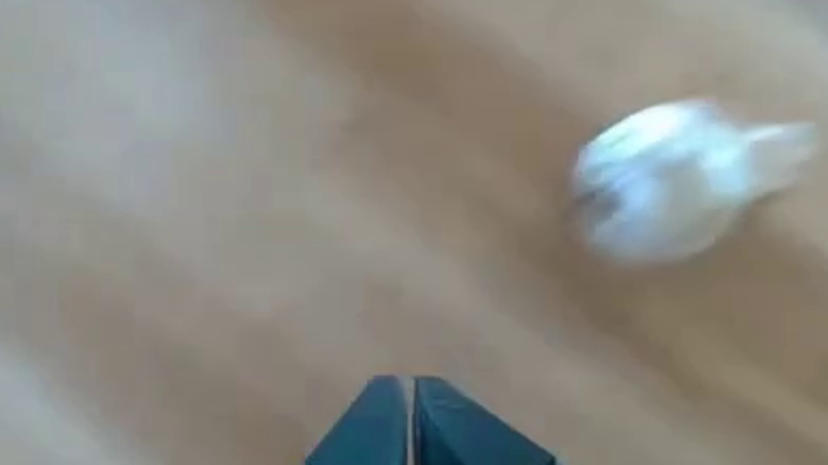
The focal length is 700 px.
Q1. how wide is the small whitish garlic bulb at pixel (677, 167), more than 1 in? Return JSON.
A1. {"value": true}

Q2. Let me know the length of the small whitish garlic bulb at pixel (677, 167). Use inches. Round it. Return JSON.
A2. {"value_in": 3}

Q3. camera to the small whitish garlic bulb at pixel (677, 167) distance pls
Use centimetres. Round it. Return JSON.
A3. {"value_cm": 17}

